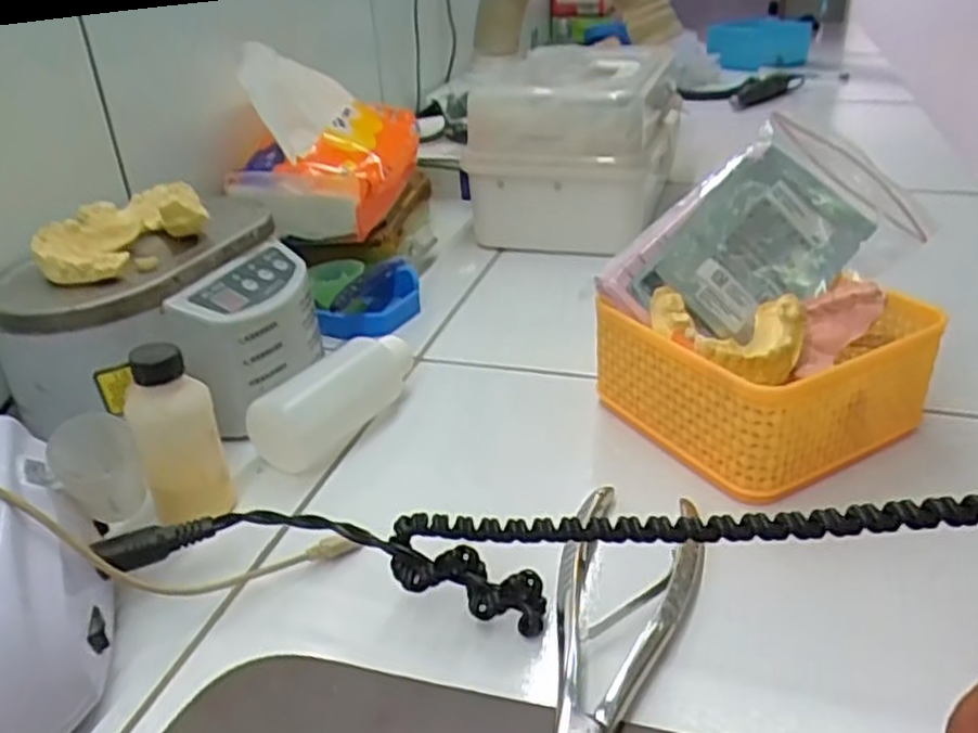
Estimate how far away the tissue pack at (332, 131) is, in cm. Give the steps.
Edges: (238, 76), (417, 158)
True size ≈ 15.4 cm
Apparent size = √((417 - 238)² + (158 - 76)²) = 197 px
Focal length ≈ 800 px
Depth = focal length · true size / apparent size = 800 · 15.4 / 197 = 62.5 cm
